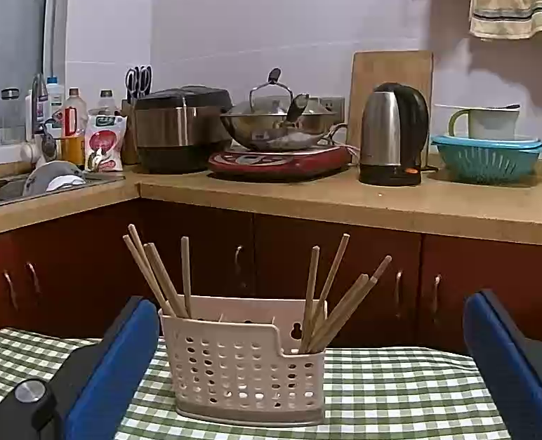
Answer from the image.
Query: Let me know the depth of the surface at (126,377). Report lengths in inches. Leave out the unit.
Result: 4.0
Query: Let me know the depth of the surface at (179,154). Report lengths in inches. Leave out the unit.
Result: 47.5
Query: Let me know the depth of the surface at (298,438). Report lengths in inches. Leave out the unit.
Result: 18.2
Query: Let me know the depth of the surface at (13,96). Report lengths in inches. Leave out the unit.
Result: 51.3
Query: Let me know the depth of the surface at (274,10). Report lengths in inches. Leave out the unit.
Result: 56.0
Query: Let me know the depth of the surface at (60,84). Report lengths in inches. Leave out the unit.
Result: 57.7
